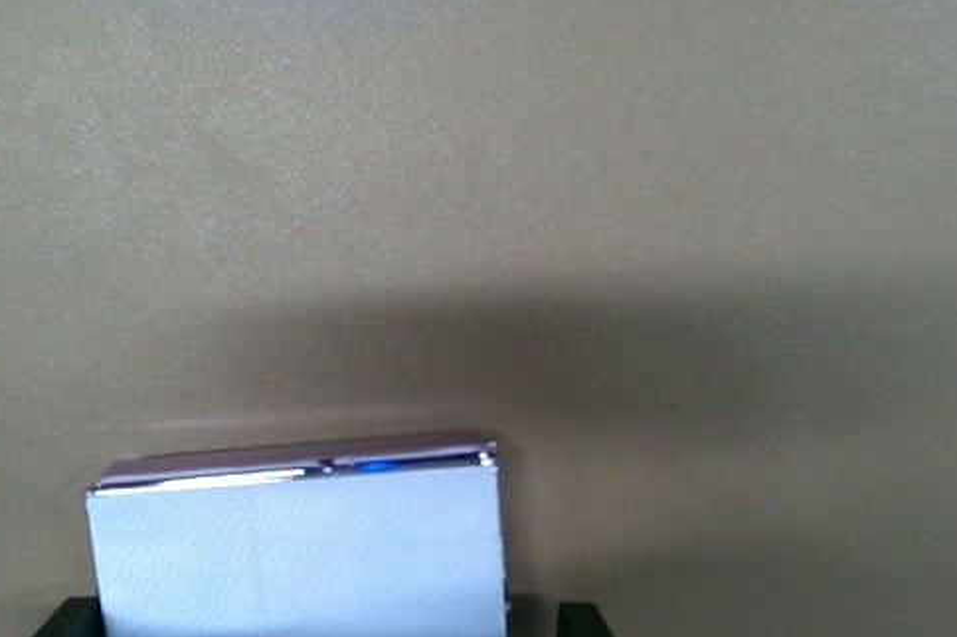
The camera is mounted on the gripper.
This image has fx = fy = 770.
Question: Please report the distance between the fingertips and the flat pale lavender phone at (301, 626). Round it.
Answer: 3 cm

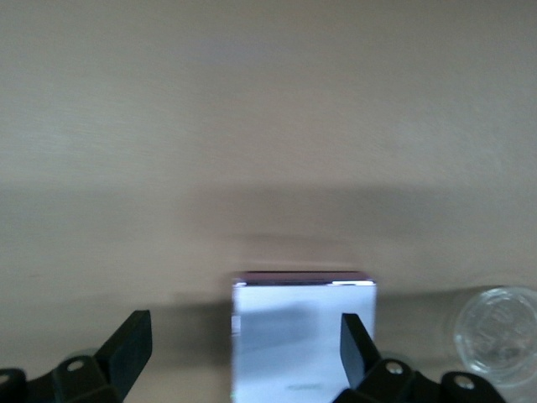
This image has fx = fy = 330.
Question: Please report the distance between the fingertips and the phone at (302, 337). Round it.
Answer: 3 cm

